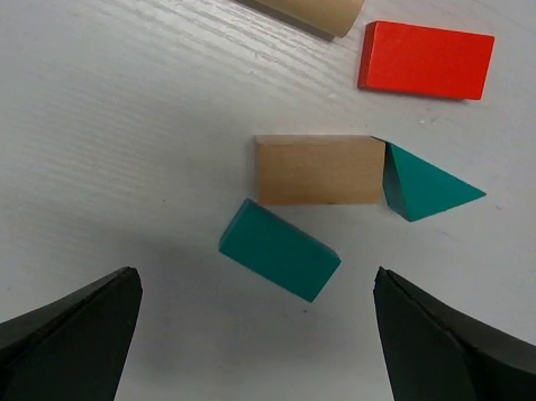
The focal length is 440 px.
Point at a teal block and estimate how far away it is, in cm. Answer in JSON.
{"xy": [259, 240], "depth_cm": 19.1}
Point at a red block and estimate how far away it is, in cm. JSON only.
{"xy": [408, 58], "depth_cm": 17.3}
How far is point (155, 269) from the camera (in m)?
0.20
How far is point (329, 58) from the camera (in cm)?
18.1
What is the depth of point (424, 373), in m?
0.10
